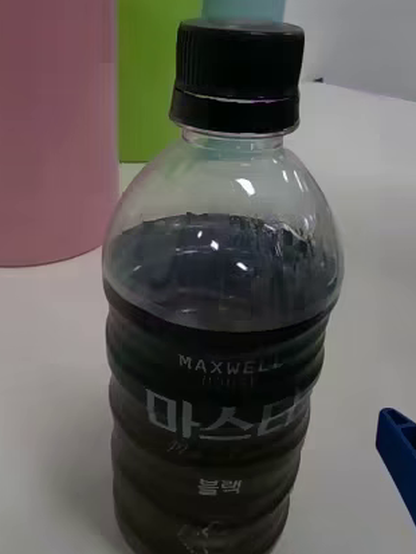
How far is the spot at (234, 340) from me, looking through this camera? A rough figure will do. Tell me briefly.
The spot at (234, 340) sits about 13 cm away.
For this image, determine the depth of the bottle at (222, 345). A rough figure will do. Tell me briefly.
Somewhere near 13 cm.
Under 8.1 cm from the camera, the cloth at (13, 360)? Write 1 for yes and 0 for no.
I'd need a view that shows the cloth, and this one doesn't.
Which lies at the greater depth: the spot at (153, 146) or the spot at (40, 187)? Tell me briefly.
My answer is the spot at (153, 146).
